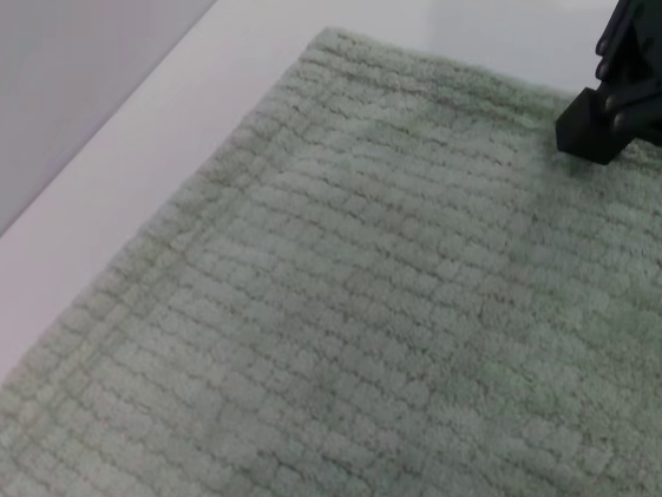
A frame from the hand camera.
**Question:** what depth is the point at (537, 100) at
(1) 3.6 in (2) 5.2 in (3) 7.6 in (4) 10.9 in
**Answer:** (4)

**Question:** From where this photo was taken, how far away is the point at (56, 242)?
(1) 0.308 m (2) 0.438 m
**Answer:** (1)

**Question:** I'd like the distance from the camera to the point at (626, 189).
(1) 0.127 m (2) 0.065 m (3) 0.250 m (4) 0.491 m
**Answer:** (3)

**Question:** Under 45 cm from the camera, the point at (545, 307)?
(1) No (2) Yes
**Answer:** (2)

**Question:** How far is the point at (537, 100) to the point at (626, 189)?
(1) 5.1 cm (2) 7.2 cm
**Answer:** (1)

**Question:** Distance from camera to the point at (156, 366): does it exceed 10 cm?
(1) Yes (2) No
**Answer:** (1)

